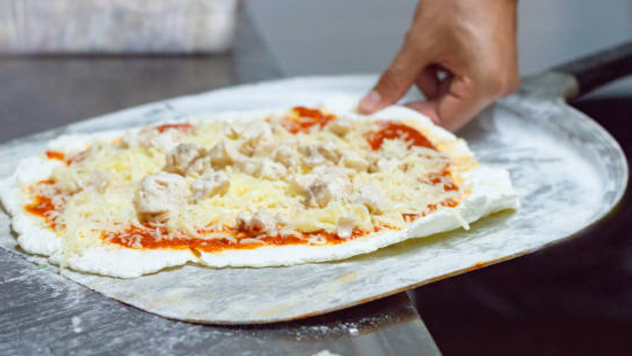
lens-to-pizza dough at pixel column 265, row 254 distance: 0.66 metres
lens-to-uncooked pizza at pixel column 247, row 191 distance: 0.73 metres
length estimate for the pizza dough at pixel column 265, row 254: 0.32 metres
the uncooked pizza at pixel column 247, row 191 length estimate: 0.34 metres
